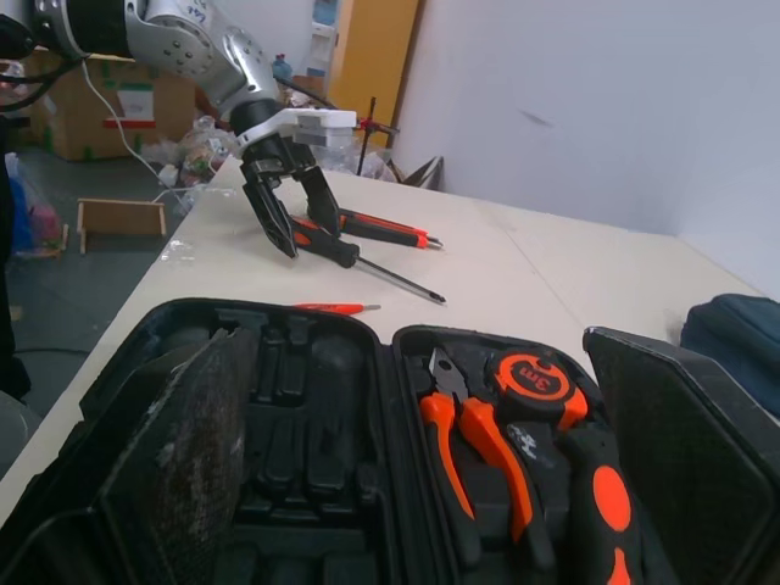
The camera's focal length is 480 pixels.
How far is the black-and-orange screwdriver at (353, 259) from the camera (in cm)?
45.4
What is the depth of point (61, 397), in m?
0.255
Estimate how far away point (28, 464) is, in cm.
21.6
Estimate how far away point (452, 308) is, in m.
0.431
